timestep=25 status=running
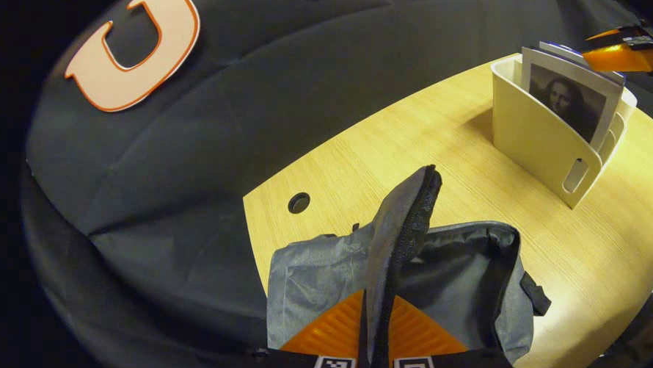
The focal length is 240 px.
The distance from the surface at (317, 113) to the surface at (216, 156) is 10.6 inches.
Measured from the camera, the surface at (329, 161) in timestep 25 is 22.3 inches away.
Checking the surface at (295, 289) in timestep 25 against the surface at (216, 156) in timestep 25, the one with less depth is the surface at (295, 289) in timestep 25.
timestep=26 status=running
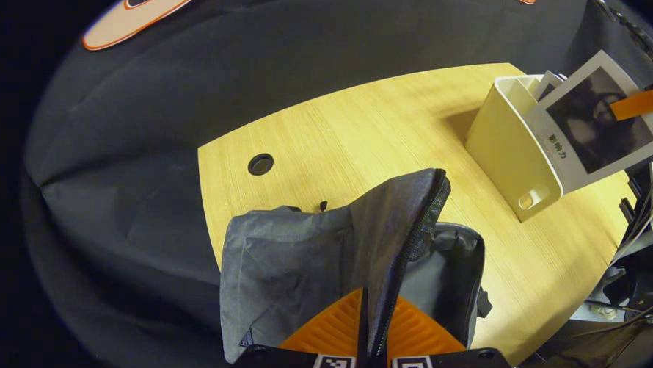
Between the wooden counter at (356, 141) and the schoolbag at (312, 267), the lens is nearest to the schoolbag.
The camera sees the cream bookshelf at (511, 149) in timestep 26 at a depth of 12.5 inches.
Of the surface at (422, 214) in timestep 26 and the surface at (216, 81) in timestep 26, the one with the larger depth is the surface at (216, 81) in timestep 26.
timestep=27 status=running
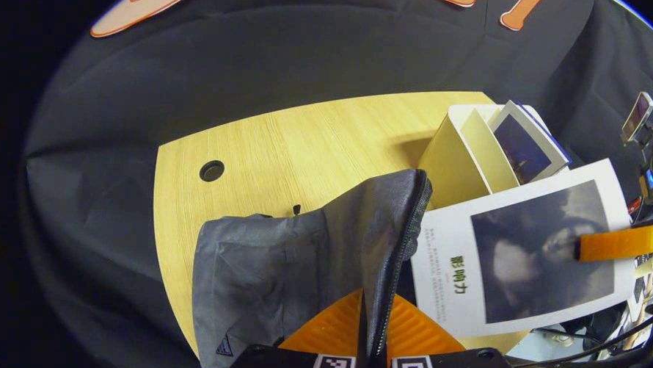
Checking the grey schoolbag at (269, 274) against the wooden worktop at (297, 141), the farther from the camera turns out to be the wooden worktop.
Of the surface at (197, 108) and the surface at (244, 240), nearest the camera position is the surface at (244, 240).
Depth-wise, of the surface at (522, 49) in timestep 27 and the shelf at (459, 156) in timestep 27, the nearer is the shelf at (459, 156) in timestep 27.
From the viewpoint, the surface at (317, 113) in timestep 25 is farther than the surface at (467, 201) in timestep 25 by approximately 8.0 inches.
